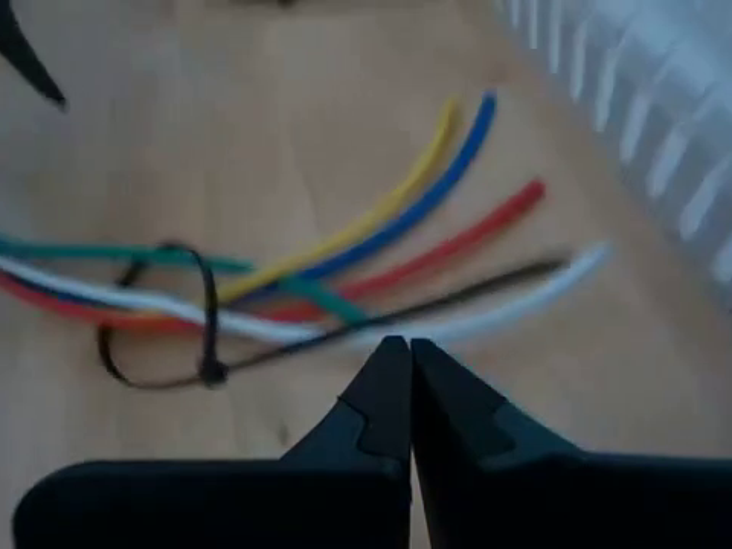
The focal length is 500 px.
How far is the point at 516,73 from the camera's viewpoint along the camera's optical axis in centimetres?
20.4

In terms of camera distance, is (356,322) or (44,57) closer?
(356,322)

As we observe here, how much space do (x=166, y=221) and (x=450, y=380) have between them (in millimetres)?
167

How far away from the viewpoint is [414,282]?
175mm

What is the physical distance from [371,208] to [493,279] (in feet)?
0.18

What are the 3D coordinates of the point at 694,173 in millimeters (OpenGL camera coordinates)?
(89, 28, -136)

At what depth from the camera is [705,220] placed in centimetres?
13.8

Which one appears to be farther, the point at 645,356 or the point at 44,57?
the point at 44,57

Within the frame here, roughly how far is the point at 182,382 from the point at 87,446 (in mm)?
43

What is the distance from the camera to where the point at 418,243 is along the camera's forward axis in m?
0.18

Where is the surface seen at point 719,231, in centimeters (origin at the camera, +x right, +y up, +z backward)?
(9.5, 1.2, -13.5)

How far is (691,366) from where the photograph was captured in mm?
139

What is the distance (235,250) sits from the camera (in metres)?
0.20

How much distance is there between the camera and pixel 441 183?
182 millimetres

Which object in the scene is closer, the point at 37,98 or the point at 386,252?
the point at 386,252

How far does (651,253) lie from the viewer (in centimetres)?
15.7

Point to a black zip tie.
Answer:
[212,368]

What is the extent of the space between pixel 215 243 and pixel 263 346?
49 millimetres
